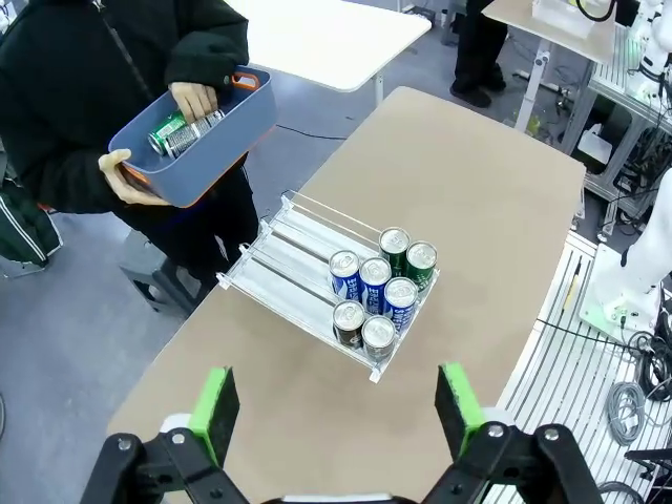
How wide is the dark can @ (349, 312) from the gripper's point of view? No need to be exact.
5 cm
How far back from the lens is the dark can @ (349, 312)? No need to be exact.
59 cm
